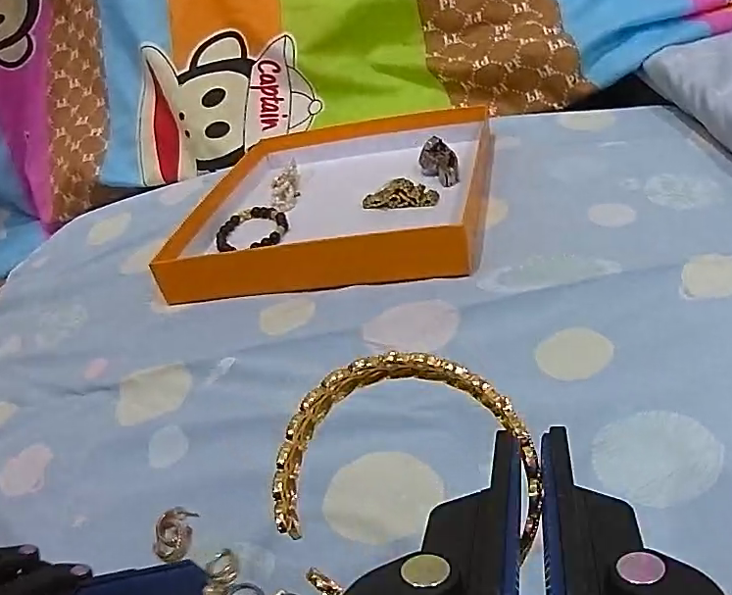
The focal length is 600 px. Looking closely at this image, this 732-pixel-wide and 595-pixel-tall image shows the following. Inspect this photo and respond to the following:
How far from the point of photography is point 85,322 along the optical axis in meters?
0.41

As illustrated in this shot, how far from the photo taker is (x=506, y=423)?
0.12 metres

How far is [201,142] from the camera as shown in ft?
2.04

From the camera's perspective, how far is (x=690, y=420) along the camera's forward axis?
0.674 feet

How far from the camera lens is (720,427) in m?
0.20

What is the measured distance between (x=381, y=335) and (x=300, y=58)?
41.9 cm

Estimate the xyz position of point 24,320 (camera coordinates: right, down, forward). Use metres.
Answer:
(-0.293, 0.017, 0.455)

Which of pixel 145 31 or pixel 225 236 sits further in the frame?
pixel 145 31

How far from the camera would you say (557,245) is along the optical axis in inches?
12.92

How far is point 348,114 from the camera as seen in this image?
2.028 feet

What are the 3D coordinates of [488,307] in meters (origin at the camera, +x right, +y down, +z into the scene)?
(0.061, 0.005, 0.301)

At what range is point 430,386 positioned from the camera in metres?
0.27

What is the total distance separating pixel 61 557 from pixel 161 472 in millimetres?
69

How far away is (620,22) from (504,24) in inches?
4.79

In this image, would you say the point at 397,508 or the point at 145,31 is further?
the point at 145,31

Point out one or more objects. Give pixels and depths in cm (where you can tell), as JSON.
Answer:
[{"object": "gold leaf-pattern bangle", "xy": [371, 373]}, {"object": "dark bead bracelet", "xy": [251, 231]}, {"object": "orange tray", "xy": [322, 266], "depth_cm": 34.7}]

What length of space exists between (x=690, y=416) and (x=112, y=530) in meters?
0.26

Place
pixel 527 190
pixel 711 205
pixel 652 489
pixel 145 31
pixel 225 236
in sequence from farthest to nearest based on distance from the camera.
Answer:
pixel 145 31 > pixel 225 236 > pixel 527 190 > pixel 711 205 > pixel 652 489
